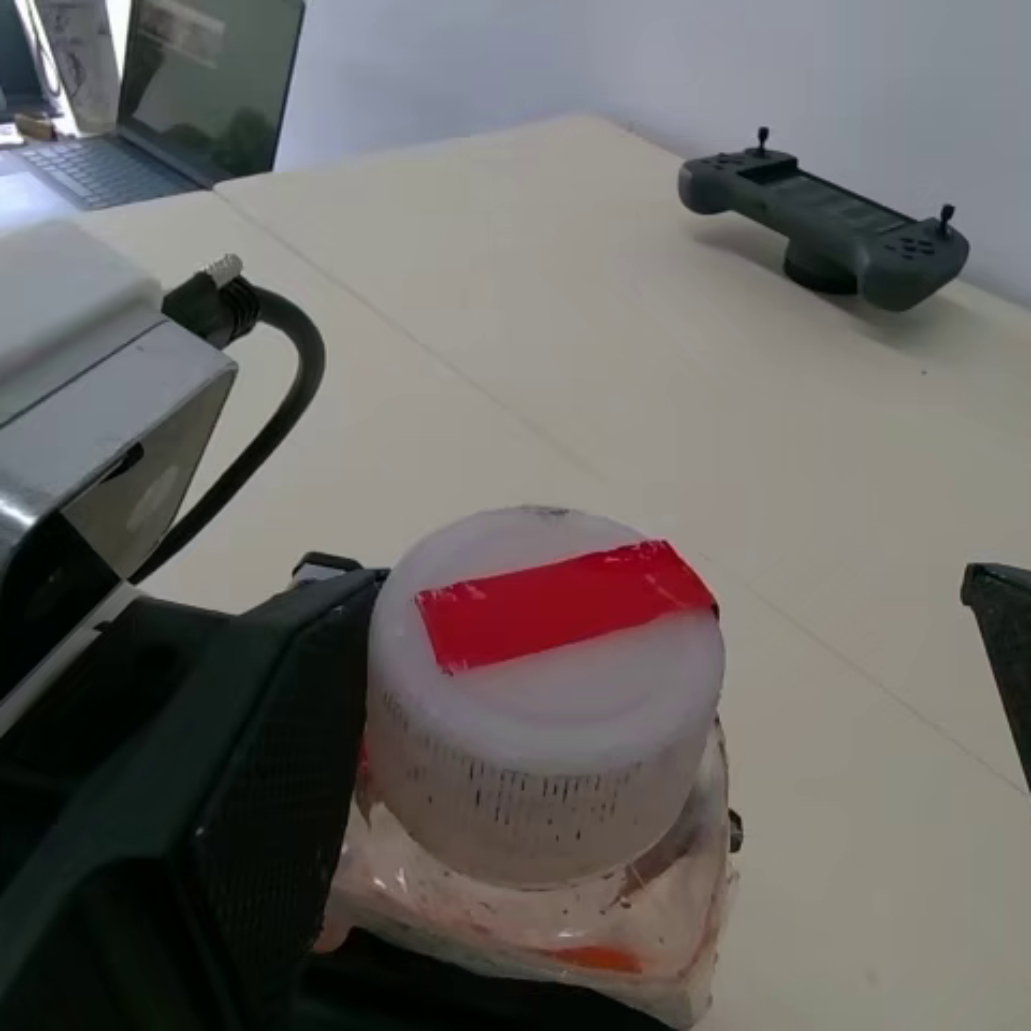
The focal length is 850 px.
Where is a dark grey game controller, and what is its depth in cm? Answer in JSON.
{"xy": [853, 245], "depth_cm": 53.3}
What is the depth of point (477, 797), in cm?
8.9
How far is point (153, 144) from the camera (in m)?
1.045
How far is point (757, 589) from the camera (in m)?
0.363
